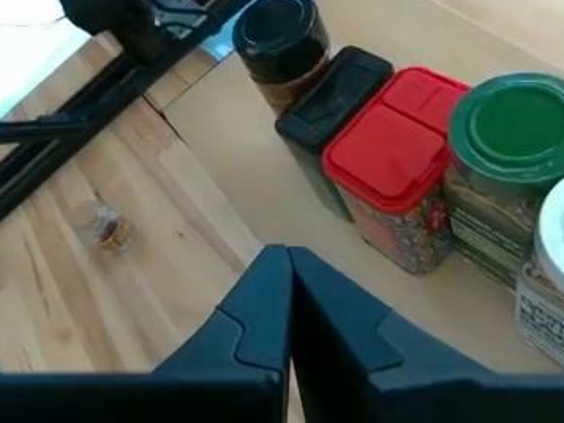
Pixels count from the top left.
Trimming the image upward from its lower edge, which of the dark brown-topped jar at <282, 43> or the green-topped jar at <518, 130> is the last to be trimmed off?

the dark brown-topped jar

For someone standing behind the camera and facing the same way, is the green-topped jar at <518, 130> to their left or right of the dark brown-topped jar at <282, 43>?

right

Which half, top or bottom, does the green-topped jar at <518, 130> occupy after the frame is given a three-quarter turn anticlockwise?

bottom

